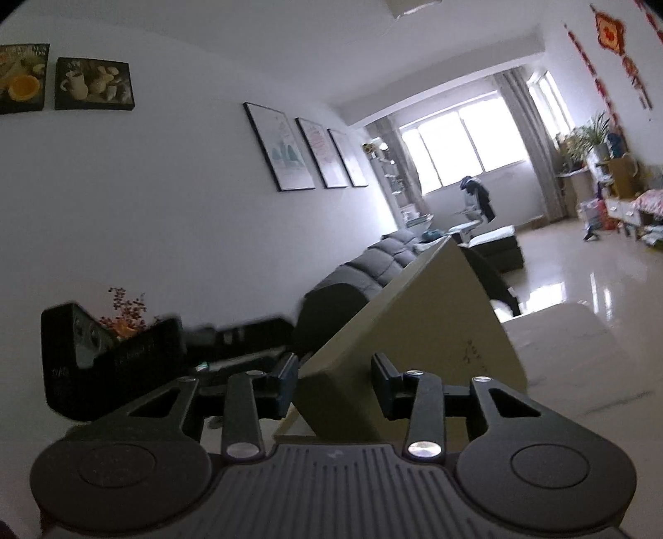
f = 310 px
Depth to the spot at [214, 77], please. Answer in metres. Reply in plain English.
The estimated depth of the spot at [214, 77] from the camera is 1.479 m.

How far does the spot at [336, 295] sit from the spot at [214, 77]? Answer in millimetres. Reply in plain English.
A string stretched from the spot at [214, 77] to the spot at [336, 295] would measure 1508 mm.

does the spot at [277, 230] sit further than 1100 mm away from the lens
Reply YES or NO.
YES.

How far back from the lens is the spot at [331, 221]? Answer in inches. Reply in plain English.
From where the picture was taken, the spot at [331, 221] is about 89.9 in away.

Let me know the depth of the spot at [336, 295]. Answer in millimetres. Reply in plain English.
Relative to the camera, the spot at [336, 295] sits at a depth of 1417 mm.

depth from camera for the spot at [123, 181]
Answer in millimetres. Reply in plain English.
Relative to the camera, the spot at [123, 181] sits at a depth of 899 mm.

